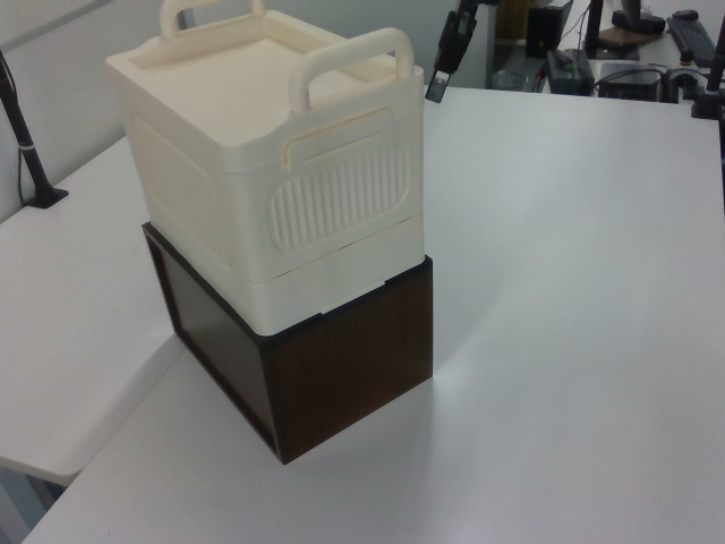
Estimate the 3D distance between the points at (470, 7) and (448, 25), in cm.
3.8
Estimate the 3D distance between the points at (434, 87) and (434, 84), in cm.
0.4
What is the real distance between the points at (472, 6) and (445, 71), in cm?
8.5
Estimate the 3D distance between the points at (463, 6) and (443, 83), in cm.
9.6
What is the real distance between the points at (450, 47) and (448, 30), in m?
0.035
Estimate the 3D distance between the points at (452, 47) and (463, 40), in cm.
1.7
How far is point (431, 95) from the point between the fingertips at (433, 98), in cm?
0.9
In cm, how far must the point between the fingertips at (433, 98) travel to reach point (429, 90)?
1.4
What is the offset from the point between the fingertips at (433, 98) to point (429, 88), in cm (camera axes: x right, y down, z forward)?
-0.5, -0.9, -1.1
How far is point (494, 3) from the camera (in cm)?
82.5
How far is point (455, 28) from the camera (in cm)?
80.3
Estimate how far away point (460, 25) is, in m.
0.808
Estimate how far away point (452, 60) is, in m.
0.847
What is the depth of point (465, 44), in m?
0.815
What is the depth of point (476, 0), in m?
0.813
